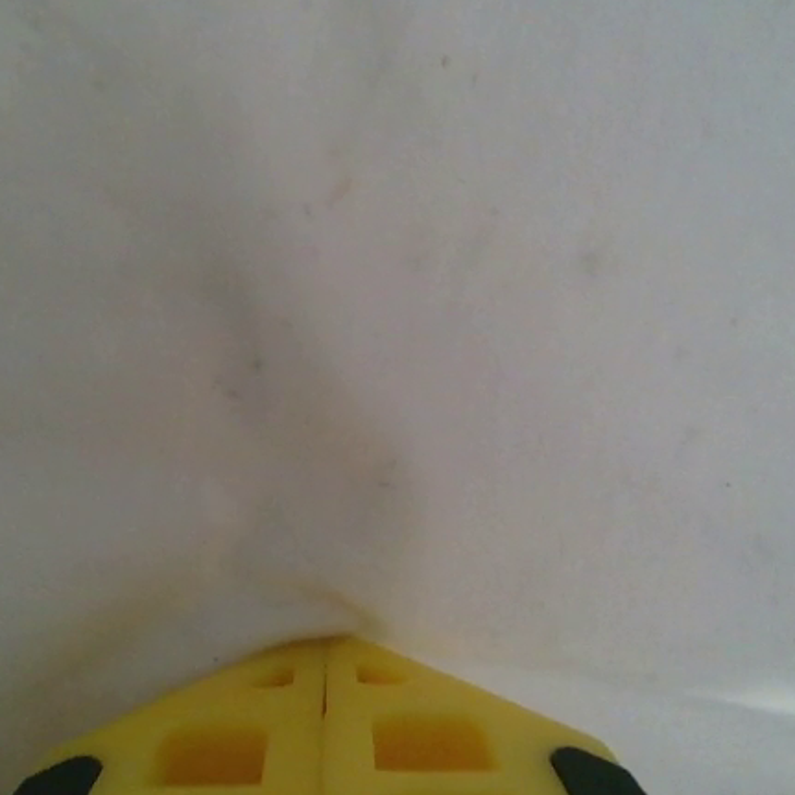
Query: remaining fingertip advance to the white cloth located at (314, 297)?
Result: About 11 mm.
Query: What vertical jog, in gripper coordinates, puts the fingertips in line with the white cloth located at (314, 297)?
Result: Up: 47 mm.
